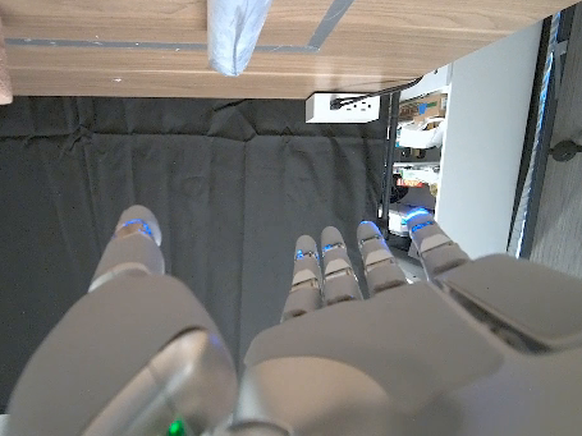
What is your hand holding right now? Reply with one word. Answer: Nothing
how much deeper in the frame is the spot at pixel (546, 54) than the point located at (237, 23)
Roughly is fine. Reply in plain English. Answer: It's 126 centimeters farther away.
From this vantage point, how far off is the spot at pixel (305, 60)? Roughly is fine. Reply in plain English. Answer: The depth is 41 centimeters.
In this image, is the spot at pixel (426, 133) over 90 centimeters away from the camera? Yes or no? Answer: yes
is the spot at pixel (416, 169) further away than 300 centimeters from cam
Yes or no? Answer: no
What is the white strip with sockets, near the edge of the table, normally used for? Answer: Plugging in electrical devices
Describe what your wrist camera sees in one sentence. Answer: A grey robotic hand with blue lights on its fingers is open in front of a wooden table edge, with black cloth below and cluttered shelves to the right.
